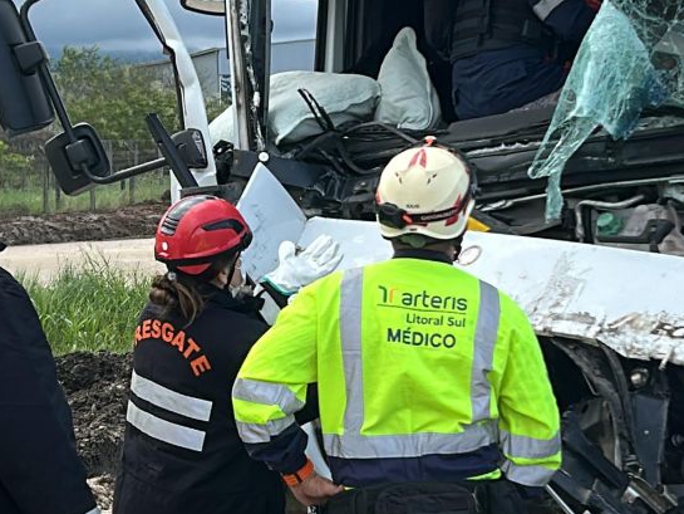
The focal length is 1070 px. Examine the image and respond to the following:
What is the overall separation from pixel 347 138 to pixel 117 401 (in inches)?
133

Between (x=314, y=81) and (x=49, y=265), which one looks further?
(x=49, y=265)

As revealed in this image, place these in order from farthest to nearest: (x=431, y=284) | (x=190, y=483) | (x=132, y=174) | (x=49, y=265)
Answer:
(x=49, y=265) → (x=132, y=174) → (x=190, y=483) → (x=431, y=284)

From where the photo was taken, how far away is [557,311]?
2966mm

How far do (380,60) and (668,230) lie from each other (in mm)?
2204

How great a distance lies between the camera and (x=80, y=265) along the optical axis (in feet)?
39.3

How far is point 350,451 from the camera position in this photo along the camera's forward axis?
2.41m

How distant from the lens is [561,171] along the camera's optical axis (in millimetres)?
3203

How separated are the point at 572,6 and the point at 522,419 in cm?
184

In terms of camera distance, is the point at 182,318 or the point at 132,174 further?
the point at 132,174

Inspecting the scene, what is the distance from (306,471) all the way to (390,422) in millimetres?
383

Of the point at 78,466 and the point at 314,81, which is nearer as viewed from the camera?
the point at 78,466

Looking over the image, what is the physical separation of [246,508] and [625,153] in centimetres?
149

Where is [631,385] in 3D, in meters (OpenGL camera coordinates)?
(0.78, -0.34, -2.89)

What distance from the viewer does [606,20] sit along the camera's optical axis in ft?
9.99

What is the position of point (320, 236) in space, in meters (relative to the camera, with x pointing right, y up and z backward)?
(-0.07, 0.07, -3.63)

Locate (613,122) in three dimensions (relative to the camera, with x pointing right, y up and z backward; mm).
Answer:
(775, 384, -3085)

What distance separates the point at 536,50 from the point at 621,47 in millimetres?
888

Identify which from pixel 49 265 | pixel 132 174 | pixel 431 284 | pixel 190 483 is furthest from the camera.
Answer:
pixel 49 265

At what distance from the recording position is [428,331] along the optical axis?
2.36 meters

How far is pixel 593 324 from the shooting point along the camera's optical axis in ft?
9.44

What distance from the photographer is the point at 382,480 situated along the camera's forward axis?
94.3 inches

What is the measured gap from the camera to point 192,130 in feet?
12.7
